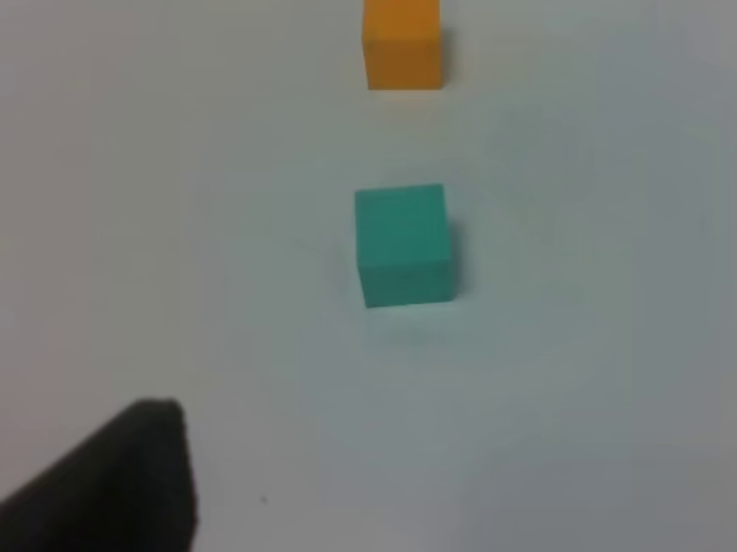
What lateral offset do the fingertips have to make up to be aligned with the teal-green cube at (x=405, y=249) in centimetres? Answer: left 1.6
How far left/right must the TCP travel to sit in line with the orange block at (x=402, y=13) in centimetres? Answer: left 1.9
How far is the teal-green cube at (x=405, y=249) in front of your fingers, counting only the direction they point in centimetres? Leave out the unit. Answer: 23.6
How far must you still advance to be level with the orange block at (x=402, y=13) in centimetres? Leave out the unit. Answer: 35.5
